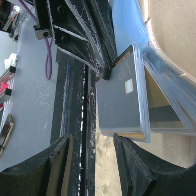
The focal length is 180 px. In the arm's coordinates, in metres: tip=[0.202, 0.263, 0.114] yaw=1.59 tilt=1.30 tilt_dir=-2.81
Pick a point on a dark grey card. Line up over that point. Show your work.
Dark grey card: pixel (121, 98)
Going straight down, the gripper lands at: (159, 154)
Error right in the picture ≈ 0.034 m (as if seen from straight overhead; perspective puts the point's pixel left of the landing spot)
Error up in the picture ≈ 0.028 m
Picture right, in the arm's axes = (cos(yaw), sin(yaw)) = (cos(1.59), sin(1.59)) = (-0.019, 1.000)
Picture up, in the arm's axes = (-sin(yaw), cos(yaw)) = (-1.000, -0.019)
Move = error right * picture right + error up * picture up = 0.034 * (-0.019, 1.000) + 0.028 * (-1.000, -0.019) = (-0.029, 0.033) m
New position = tip + move = (0.202, 0.263) + (-0.029, 0.033) = (0.173, 0.296) m
Distance to move = sqrt((-0.029)^2 + 0.033^2) = 0.044 m
Lined up before the move (within 0.02 m)? 0.044 >= 0.02, so no
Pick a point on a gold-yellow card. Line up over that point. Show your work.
Gold-yellow card: pixel (158, 96)
Going straight down, the gripper lands at: (159, 154)
Error right in the picture ≈ 0.059 m
Error up in the picture ≈ 0.024 m
Picture right, in the arm's axes = (cos(yaw), sin(yaw)) = (cos(1.59), sin(1.59)) = (-0.019, 1.000)
Picture up, in the arm's axes = (-sin(yaw), cos(yaw)) = (-1.000, -0.019)
Move = error right * picture right + error up * picture up = 0.059 * (-0.019, 1.000) + 0.024 * (-1.000, -0.019) = (-0.025, 0.059) m
New position = tip + move = (0.202, 0.263) + (-0.025, 0.059) = (0.177, 0.322) m
Distance to move = sqrt((-0.025)^2 + 0.059^2) = 0.064 m
Lined up before the move (within 0.02 m)? 0.064 >= 0.02, so no
